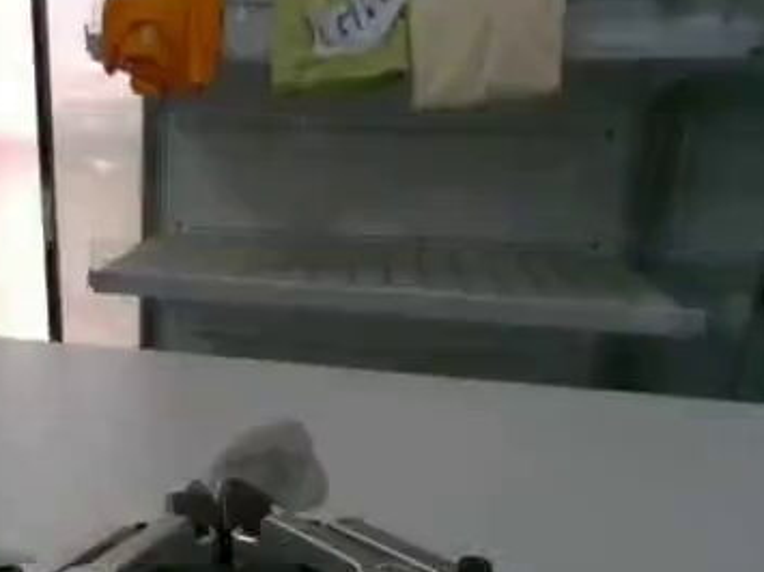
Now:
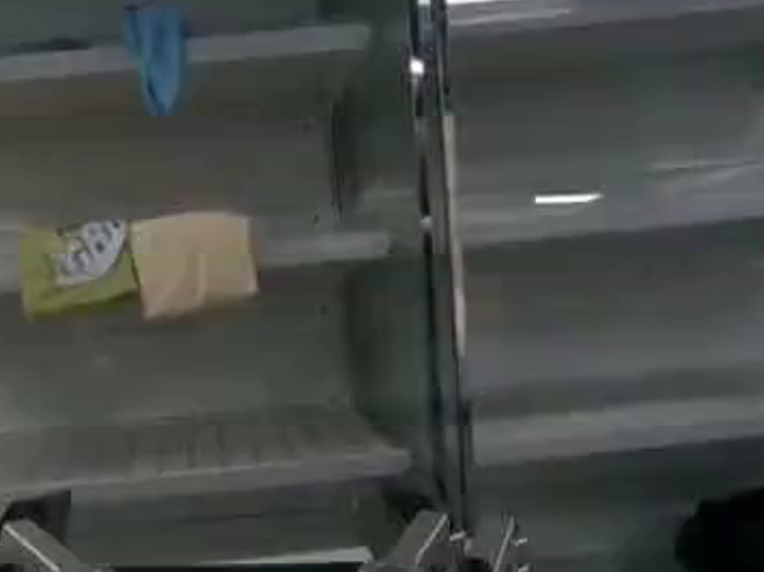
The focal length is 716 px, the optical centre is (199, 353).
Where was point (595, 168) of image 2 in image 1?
out of view
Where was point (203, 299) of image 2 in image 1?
[485, 91]
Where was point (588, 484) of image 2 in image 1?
out of view
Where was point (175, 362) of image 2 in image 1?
[414, 174]
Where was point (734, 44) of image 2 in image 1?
out of view
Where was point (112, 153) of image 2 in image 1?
out of view
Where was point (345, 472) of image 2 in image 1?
[612, 324]
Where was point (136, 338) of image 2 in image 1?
[375, 141]
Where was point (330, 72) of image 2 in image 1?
out of view
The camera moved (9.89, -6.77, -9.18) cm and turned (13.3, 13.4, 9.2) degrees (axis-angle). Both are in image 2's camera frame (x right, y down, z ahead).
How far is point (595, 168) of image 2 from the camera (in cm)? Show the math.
Match in image 1: out of view, so can't triangulate
Depth ≈ 154.1 cm
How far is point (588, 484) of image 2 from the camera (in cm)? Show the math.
Match in image 1: out of view, so can't triangulate
Depth ≈ 152.4 cm
